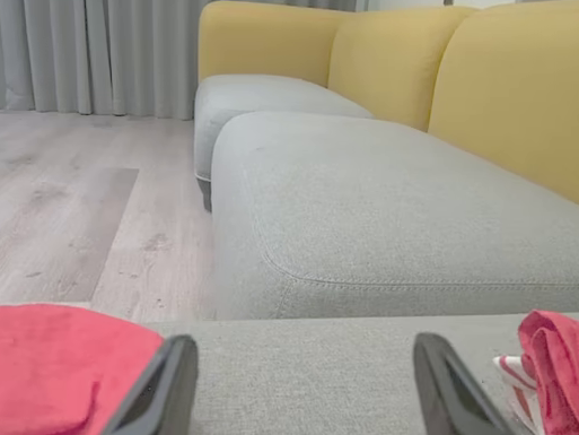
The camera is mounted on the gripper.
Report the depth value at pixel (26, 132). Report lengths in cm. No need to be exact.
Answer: About 270 cm
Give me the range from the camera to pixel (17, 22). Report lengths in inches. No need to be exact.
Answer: About 125 in
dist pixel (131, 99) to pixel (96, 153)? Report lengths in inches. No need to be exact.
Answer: About 42 in
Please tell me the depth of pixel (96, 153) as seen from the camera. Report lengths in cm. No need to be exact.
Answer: About 241 cm
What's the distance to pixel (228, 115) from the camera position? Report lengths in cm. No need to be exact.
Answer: About 166 cm
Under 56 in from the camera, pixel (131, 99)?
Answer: No
